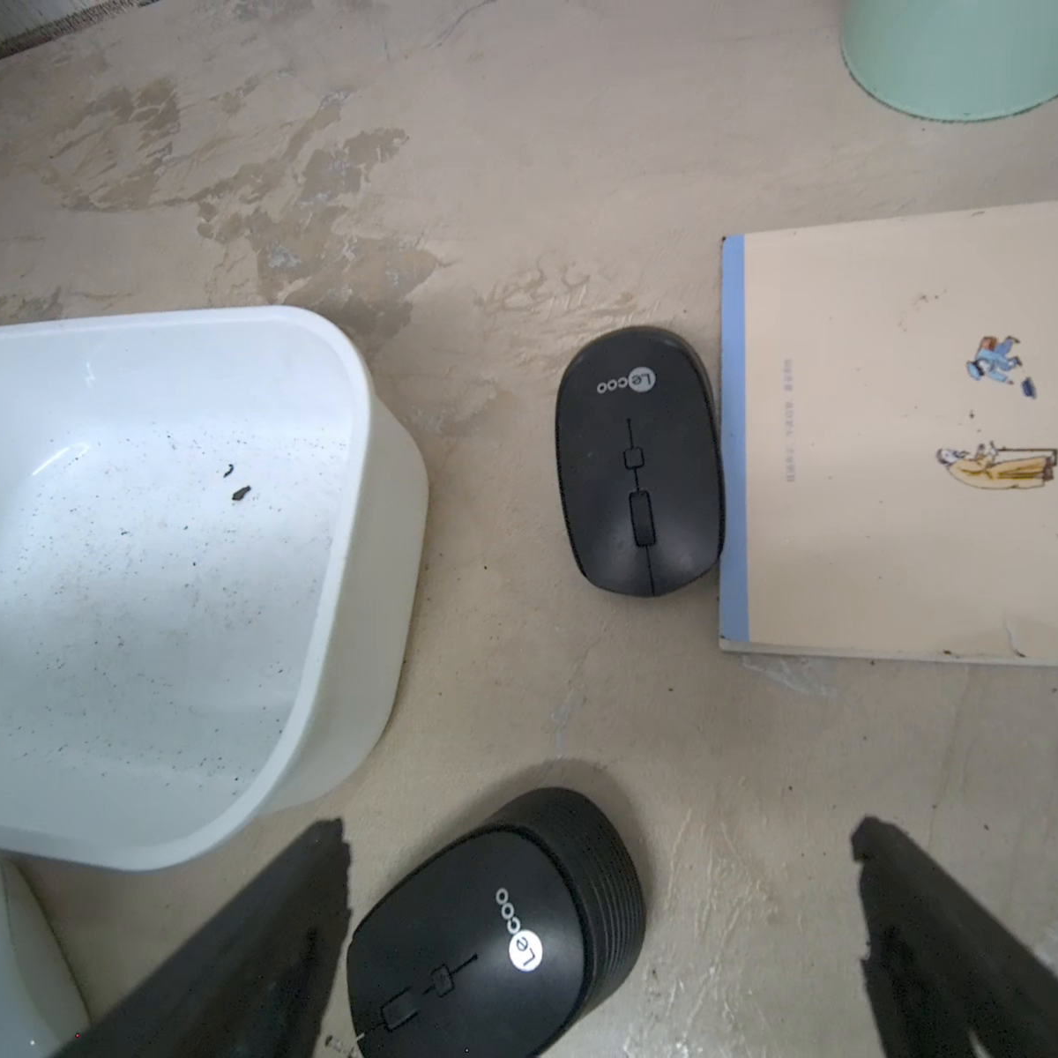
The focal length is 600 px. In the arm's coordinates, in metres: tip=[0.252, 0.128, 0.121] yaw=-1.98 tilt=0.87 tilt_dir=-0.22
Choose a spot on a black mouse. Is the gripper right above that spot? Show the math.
Black mouse: pixel (637, 424)
Where the gripper would land: (676, 822)
Offset right in the picture ≈ -0.005 m
Offset up in the picture ≈ 0.119 m
Picture right, in the arm's axes = (cos(yaw), sin(yaw)) = (cos(-1.98), sin(-1.98)) = (-0.398, -0.917)
Picture up, in the arm's axes = (-sin(yaw), cos(yaw)) = (0.917, -0.398)
Move = offset right × picture right + offset up × picture up = -0.005 × (-0.398, -0.917) + 0.119 × (0.917, -0.398) = (0.111, -0.043) m
Goal = tip + move = (0.252, 0.128) + (0.111, -0.043) = (0.363, 0.085) m
Length of the move = √(0.111² + (-0.043)²) = 0.119 m
Lined up (within 0.02 m)? 0.119 ≥ 0.02, so no
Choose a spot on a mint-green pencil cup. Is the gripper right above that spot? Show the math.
Mint-green pencil cup: pixel (955, 60)
Where the gripper would land: (676, 822)
Offset right in the picture ≈ 0.123 m
Offset up in the picture ≈ 0.254 m
Picture right, in the arm's axes = (cos(yaw), sin(yaw)) = (cos(-1.98), sin(-1.98)) = (-0.398, -0.917)
Picture up, in the arm's axes = (-sin(yaw), cos(yaw)) = (0.917, -0.398)
Move = offset right × picture right + offset up × picture up = 0.123 × (-0.398, -0.917) + 0.254 × (0.917, -0.398) = (0.184, -0.214) m
Goal = tip + move = (0.252, 0.128) + (0.184, -0.214) = (0.436, -0.086) m
Length of the move = √(0.184² + (-0.214)²) = 0.282 m
Lined up (within 0.02 m)? 0.282 ≥ 0.02, so no
